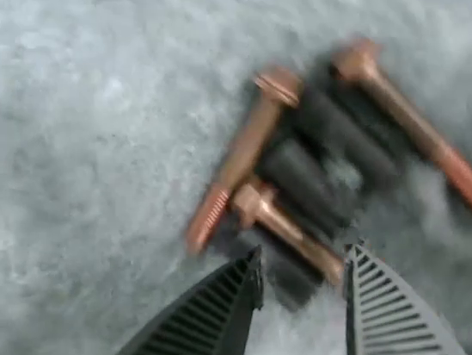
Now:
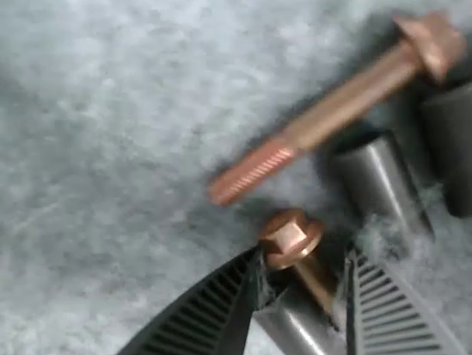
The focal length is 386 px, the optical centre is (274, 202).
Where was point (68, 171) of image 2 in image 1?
[93, 260]
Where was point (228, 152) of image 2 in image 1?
[190, 208]
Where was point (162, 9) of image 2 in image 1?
[119, 131]
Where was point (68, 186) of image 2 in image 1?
[96, 271]
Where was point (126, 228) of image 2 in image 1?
[142, 290]
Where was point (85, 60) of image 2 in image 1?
[83, 181]
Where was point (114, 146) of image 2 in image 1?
[116, 231]
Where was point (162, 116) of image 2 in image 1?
[140, 199]
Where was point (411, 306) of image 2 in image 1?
on the gripper
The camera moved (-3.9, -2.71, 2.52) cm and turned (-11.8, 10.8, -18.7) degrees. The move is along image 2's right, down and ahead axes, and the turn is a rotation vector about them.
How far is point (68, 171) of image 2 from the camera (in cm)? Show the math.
Same point in image 1: (93, 260)
Lens distortion: small
Corrected for the turn = (93, 260) rotated by (11.8, -10.8, 18.7) degrees = (-3, 102)
Parallax in x = -3 - 68 = -71 px
Pixels from centre = -3 - 274 = -277 px
Depth = (focal length * move right - pixels from centre * move ahead) / parallax = (386 * (-3.9) - (-277) * 2.52) / (-71) = (-1505.4 - (-698.04)) / (-71) = -807.36 / (-71) = 11.4 cm
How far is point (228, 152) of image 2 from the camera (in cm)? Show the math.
Same point in image 1: (190, 208)
Lens distortion: small
Corrected for the turn = (190, 208) rotated by (11.8, -10.8, 18.7) degrees = (124, 84)
Parallax in x = 124 - 228 = -104 px
Pixels from centre = 124 - 274 = -150 px
Depth = (focal length * move right - pixels from centre * move ahead) / parallax = (386 * (-3.9) - (-150) * 2.52) / (-104) = (-1505.4 - (-378)) / (-104) = -1127.4 / (-104) = 10.8 cm
